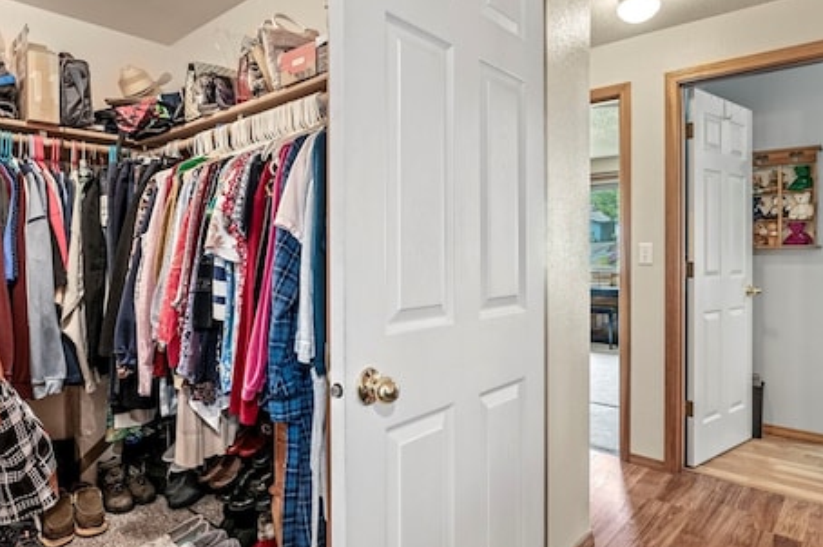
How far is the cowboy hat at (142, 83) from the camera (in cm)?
279.3
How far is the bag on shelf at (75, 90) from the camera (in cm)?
255.9
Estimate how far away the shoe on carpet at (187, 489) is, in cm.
249.0
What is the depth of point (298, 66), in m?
1.892
